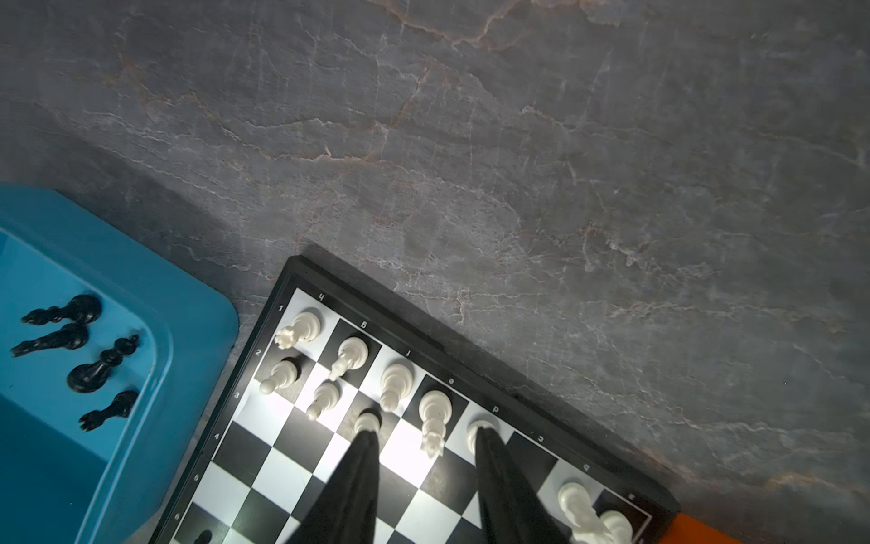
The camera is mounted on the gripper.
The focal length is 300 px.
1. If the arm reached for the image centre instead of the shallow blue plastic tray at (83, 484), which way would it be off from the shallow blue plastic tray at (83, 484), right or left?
right
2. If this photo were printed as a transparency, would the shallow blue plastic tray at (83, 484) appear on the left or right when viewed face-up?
left
